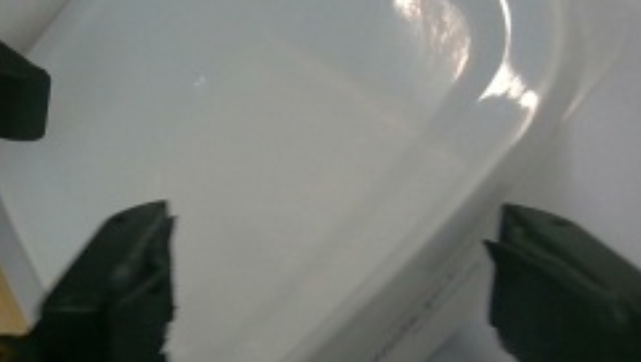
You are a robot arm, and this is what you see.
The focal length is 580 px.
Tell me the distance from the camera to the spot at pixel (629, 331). About 7.1 centimetres
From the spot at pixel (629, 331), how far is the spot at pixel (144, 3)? About 15.7 centimetres
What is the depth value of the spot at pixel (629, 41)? About 16.9 centimetres
